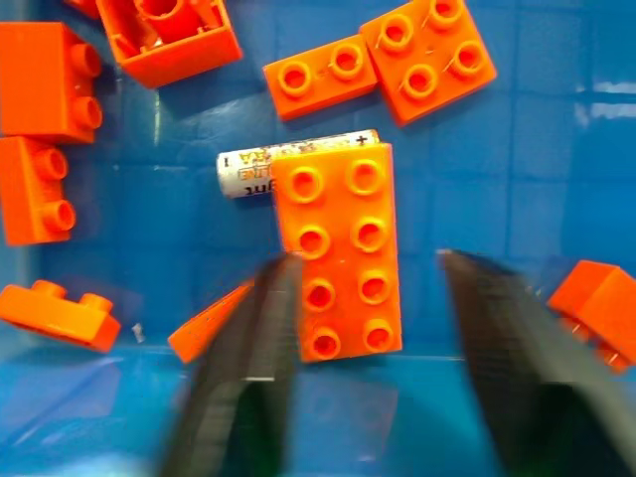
So is pixel [290, 151] further from the camera than 20 centimetres, would you say?
[A] Yes
[B] No

B

Please report the distance between the lens and pixel [407, 207].
[A] 13.3 centimetres
[B] 6.6 centimetres
[C] 9.4 centimetres
[D] 18.8 centimetres

A

From this vantage point, how far off is pixel [548, 174]?
[A] 13.4 centimetres
[B] 19.2 centimetres

A

How far from pixel [548, 174] is pixel [283, 23]?
[A] 22.1 centimetres
[B] 47.5 centimetres
[C] 10.3 centimetres

C

Along the viewing direction, how far away is pixel [283, 23]?
[A] 12.7 centimetres
[B] 6.0 centimetres

A

